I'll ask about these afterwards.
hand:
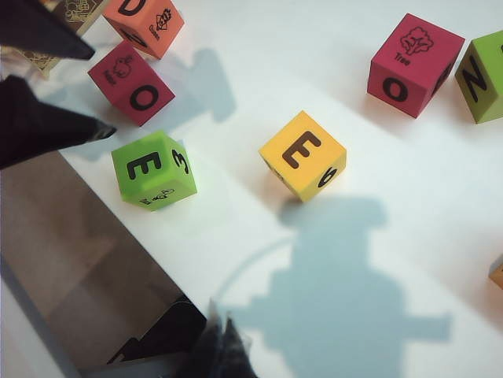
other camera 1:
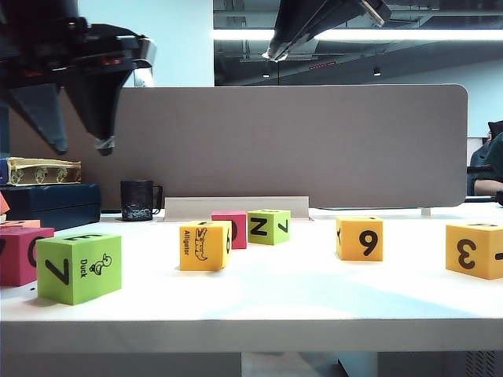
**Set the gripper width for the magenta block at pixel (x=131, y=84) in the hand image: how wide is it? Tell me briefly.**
50 millimeters, roughly.

